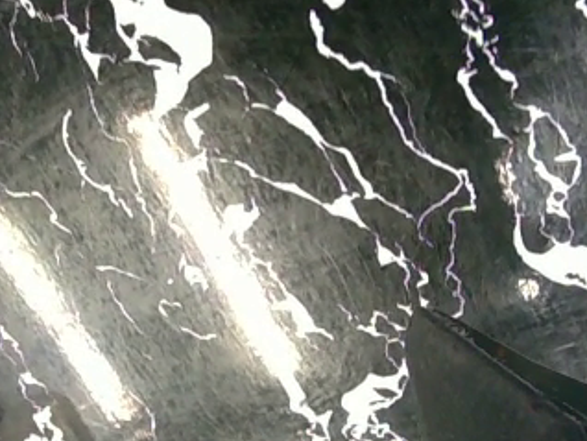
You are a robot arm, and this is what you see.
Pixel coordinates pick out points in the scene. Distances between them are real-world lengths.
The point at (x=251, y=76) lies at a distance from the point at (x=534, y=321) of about twelve centimetres.
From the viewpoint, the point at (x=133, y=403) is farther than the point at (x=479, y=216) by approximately five centimetres.
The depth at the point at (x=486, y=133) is twenty-one centimetres.
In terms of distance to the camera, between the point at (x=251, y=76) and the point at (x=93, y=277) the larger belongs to the point at (x=93, y=277).
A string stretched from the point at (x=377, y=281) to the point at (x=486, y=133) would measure six centimetres.
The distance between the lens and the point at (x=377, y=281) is twenty-four centimetres.
